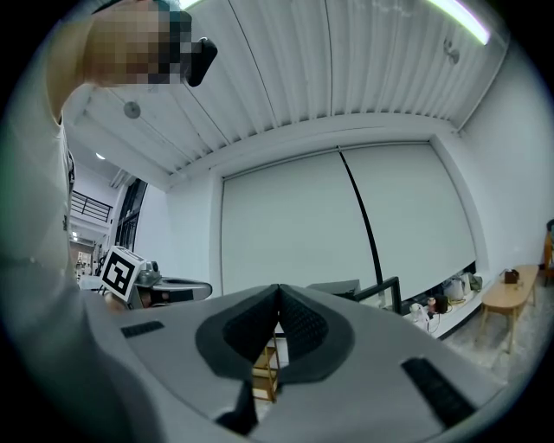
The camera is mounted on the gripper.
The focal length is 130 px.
Prompt: Tell me how far it is between the point at (274, 232) and the point at (376, 164).
Options: 1.58 m | 0.74 m
Response: 1.58 m

Prompt: Can you estimate how far the point at (197, 202) is from the point at (278, 144)?
Options: 4.69 m | 2.55 m | 8.60 m | 1.39 m
Response: 1.39 m

Prompt: How much is the distance from the point at (370, 150) to the point at (287, 131)?
Options: 1.18 m | 0.64 m
Response: 1.18 m

Prompt: What's the distance from my viewpoint to the point at (370, 150)?
Options: 1.46 m | 7.84 m | 4.48 m | 2.56 m
Response: 1.46 m

Prompt: Along the viewing direction, how far away is the point at (287, 131)?
Options: 1.54 m | 2.41 m | 0.63 m | 0.99 m
Response: 1.54 m

Prompt: From this vantage point, how far off is the point at (376, 164)?
Options: 1.39 m | 1.99 m
Response: 1.39 m

